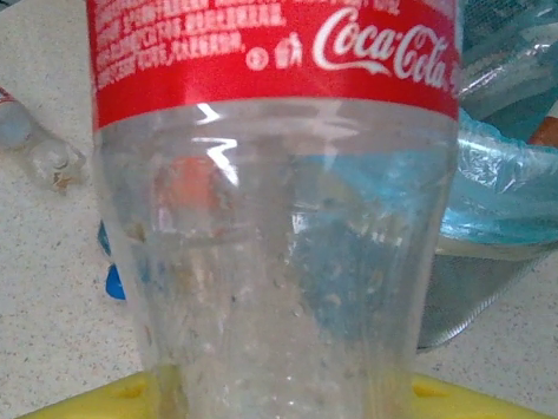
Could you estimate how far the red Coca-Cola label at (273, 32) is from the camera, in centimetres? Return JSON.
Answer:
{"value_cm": 5.8}
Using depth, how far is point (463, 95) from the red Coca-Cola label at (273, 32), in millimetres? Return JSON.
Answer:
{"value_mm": 356}
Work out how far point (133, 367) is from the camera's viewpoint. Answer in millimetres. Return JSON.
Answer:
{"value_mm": 403}
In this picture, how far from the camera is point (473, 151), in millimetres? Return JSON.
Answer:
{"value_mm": 202}
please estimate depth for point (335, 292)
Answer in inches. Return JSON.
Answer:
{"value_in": 2.4}
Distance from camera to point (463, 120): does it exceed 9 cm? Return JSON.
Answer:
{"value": true}
